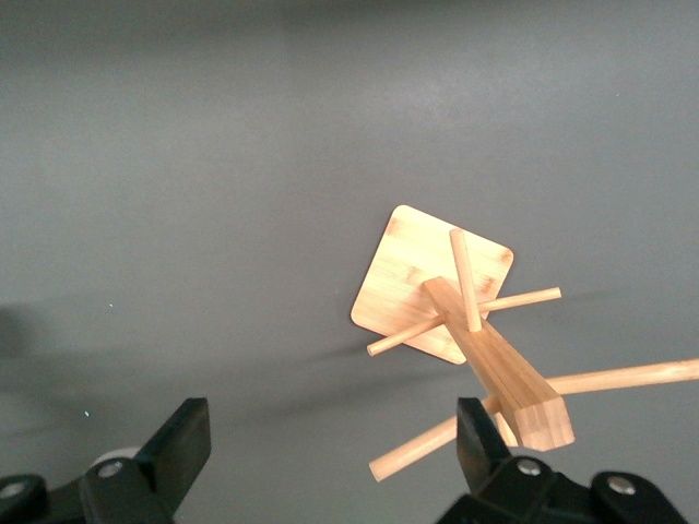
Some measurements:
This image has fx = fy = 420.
Prompt: Is point column 199, row 504 less than 1000 mm away from where the picture was taken?
Response: yes

Prompt: Find the depth of the stand located at column 469, row 328. Reply in plain English.
Response: The depth is 317 mm.

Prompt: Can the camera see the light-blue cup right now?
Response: no

